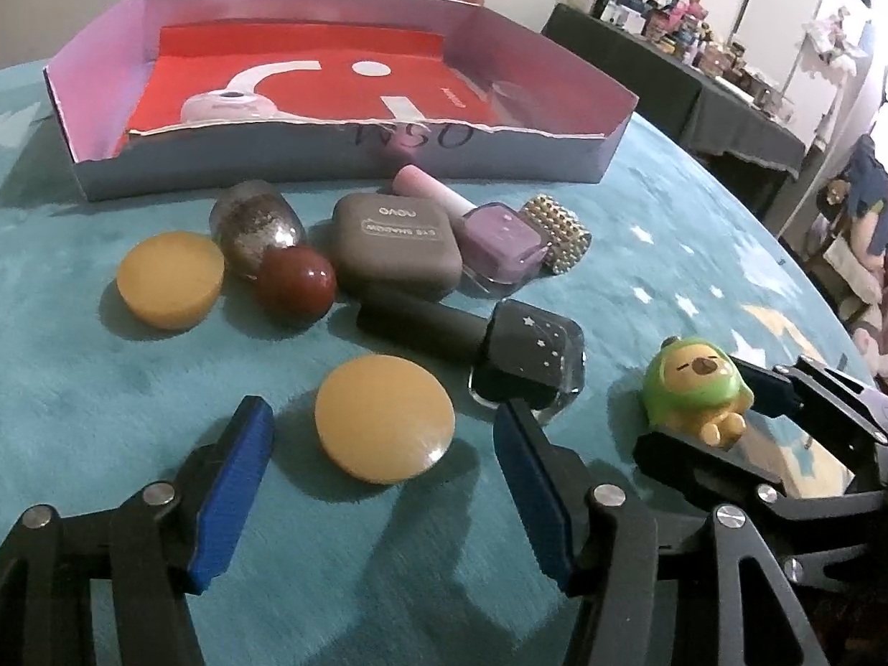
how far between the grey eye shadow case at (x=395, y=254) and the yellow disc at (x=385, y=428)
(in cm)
6.6 centimetres
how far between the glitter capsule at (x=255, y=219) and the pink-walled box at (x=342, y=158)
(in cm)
6.6 centimetres
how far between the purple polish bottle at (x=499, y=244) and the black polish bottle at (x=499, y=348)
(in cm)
5.5 centimetres
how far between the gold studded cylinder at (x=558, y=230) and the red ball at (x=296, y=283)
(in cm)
11.7 centimetres
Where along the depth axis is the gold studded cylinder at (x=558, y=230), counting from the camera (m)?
0.184 metres
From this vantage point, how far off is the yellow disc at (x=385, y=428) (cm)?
11.2 centimetres
